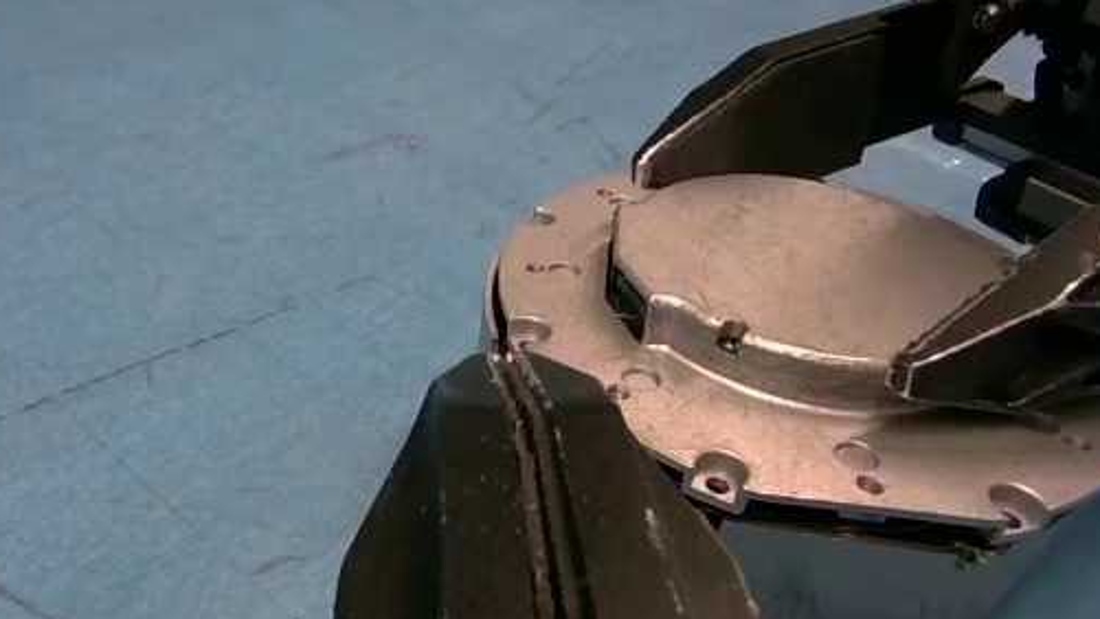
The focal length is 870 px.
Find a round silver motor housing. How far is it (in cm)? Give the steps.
Pixel: (743, 308)
Edges: (657, 192), (1013, 583)
Size in the image = sqrt((1013 - 657)^2 + (583 - 192)^2) = 529 px
Physical size: about 7.6 cm
Distance from the camera = focal length * physical size / size in the image = 870 * 7.6 / 529 = 12.5 cm
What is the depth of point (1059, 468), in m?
0.108
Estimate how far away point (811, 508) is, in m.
0.107
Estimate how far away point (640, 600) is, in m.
0.063
